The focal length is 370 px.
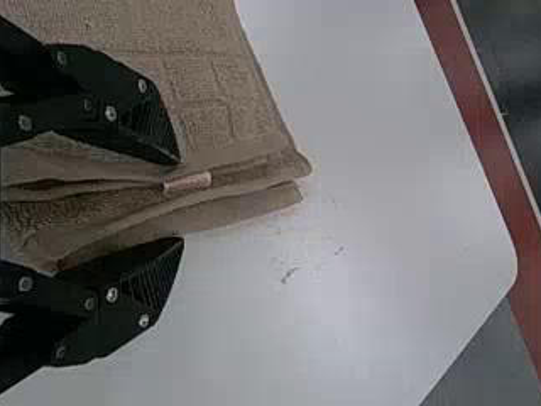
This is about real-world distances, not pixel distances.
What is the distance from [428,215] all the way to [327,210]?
0.128m

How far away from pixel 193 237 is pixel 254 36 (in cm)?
16.1

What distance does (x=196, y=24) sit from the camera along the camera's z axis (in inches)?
9.73

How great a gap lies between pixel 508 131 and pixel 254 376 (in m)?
2.988

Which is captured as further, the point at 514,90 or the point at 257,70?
the point at 514,90

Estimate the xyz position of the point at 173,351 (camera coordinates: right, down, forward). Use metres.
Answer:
(-0.050, 0.077, 0.197)

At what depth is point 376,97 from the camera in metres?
0.341

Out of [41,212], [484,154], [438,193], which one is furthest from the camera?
[484,154]

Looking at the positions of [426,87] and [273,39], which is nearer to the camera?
[273,39]

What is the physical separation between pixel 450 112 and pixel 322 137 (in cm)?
21.5

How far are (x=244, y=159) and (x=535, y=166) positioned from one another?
320.0 cm

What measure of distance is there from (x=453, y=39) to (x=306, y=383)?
2823mm

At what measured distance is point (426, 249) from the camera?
328mm

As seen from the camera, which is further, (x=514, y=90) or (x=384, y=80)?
(x=514, y=90)

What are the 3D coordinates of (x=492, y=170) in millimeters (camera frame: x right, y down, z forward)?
(1460, -217, 2269)

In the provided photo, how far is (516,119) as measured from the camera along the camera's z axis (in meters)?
2.696

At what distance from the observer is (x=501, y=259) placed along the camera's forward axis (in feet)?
1.294

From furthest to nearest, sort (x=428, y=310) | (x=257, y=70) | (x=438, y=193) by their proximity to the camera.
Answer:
(x=438, y=193)
(x=428, y=310)
(x=257, y=70)

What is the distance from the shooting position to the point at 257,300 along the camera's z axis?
229 millimetres

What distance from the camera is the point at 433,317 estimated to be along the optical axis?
31.0 centimetres

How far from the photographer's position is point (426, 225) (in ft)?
1.103

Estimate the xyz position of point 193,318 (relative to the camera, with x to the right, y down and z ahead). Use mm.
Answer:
(-42, 64, 206)

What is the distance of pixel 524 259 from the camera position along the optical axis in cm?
221.0
